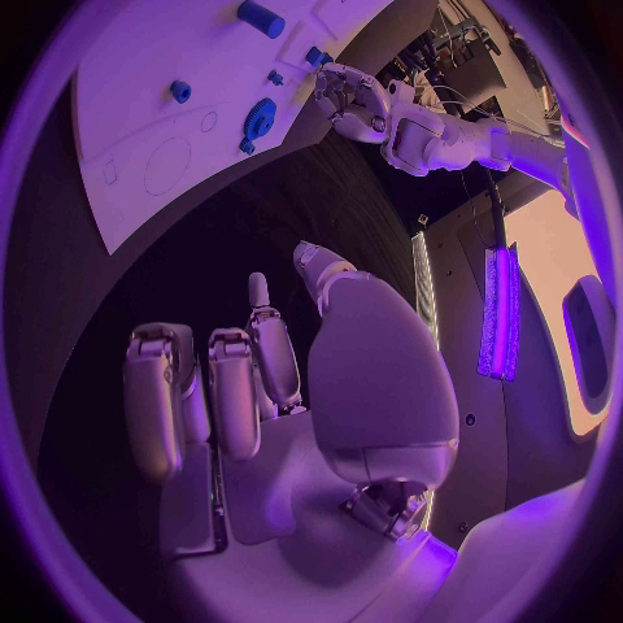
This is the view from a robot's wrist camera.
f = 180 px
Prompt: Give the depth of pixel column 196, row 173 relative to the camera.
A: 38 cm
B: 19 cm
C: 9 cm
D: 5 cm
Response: B: 19 cm

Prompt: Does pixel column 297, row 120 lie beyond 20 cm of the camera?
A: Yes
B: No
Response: A: Yes

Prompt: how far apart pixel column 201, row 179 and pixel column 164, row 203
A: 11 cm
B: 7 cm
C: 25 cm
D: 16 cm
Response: B: 7 cm

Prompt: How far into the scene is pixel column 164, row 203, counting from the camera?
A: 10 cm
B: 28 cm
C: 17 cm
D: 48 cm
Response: C: 17 cm

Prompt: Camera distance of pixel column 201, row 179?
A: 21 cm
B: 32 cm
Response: A: 21 cm

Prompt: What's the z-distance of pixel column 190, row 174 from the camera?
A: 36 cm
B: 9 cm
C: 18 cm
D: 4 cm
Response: C: 18 cm

